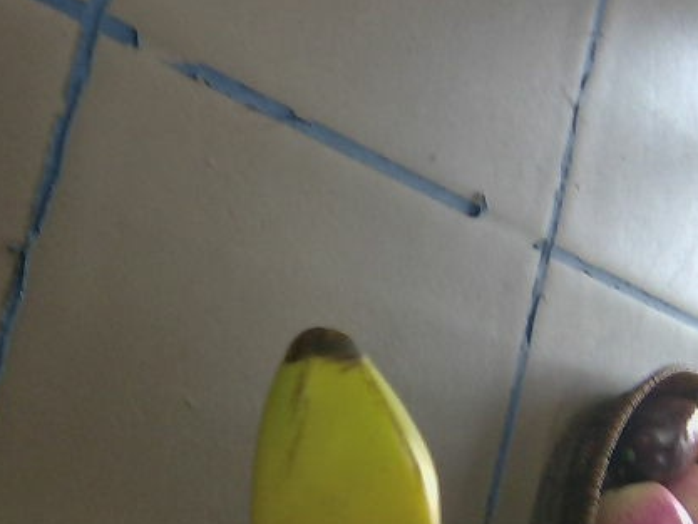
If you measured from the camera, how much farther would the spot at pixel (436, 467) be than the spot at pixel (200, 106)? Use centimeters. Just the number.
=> 15.5
